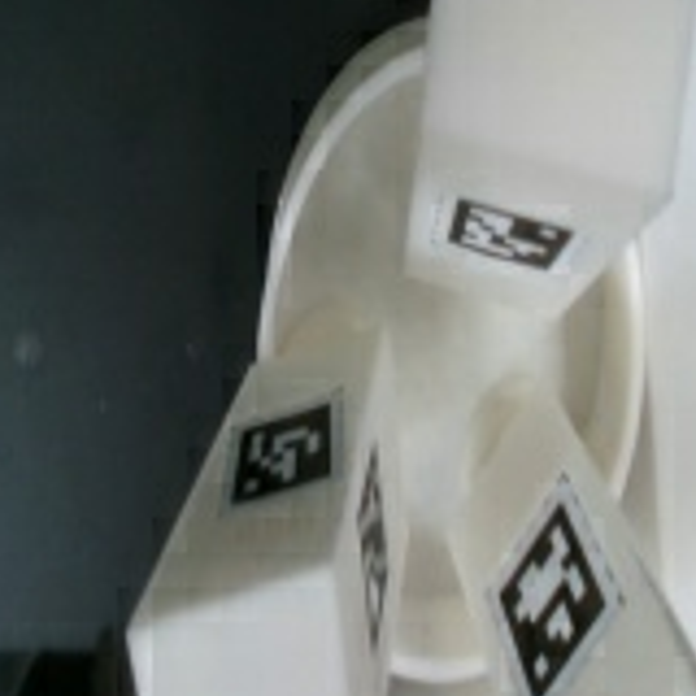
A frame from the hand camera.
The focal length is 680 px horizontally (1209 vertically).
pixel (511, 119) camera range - 97 millimetres.
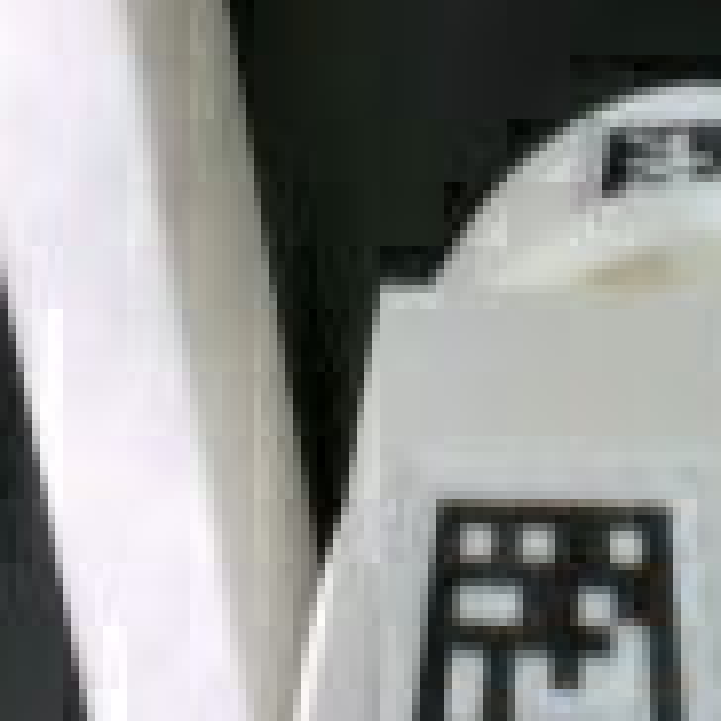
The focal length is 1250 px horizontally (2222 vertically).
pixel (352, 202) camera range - 170 millimetres.
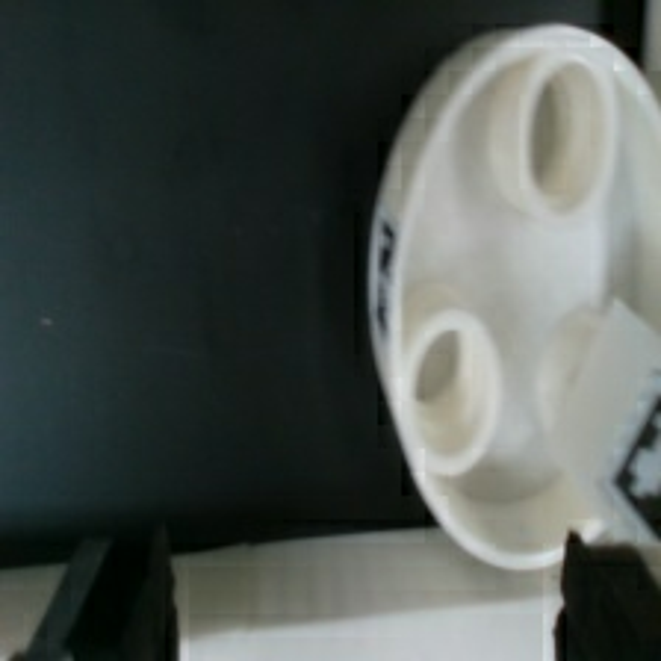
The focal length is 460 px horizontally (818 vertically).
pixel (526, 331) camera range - 172 millimetres.
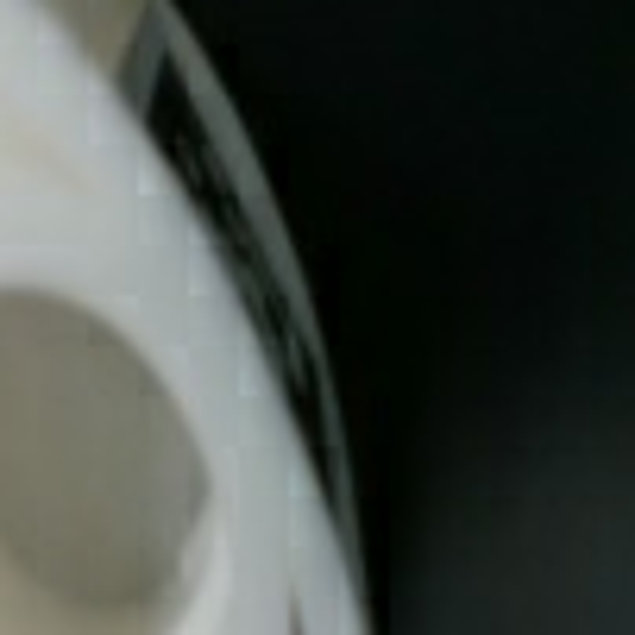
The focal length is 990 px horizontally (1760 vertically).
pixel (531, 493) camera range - 98 millimetres.
